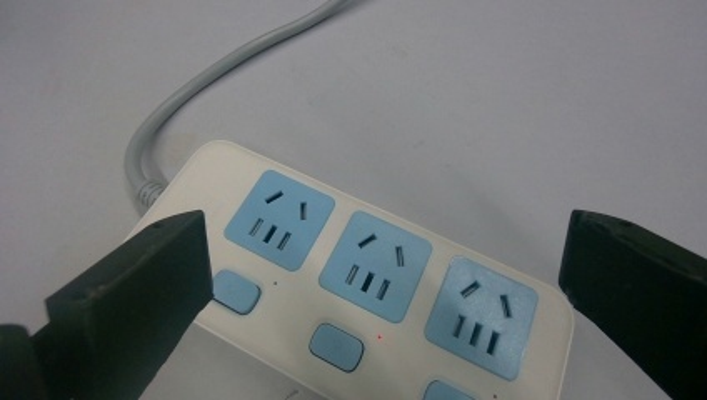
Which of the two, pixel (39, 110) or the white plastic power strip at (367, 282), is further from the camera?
Pixel (39, 110) is more distant.
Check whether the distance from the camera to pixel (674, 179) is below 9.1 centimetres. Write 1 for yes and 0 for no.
0
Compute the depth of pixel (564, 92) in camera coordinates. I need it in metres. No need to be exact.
About 0.21 metres.
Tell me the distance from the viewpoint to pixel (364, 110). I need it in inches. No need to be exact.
Roughly 8 inches from the viewpoint.
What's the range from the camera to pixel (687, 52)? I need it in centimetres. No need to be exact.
Around 22 centimetres.
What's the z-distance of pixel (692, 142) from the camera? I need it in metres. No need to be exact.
0.19 metres.
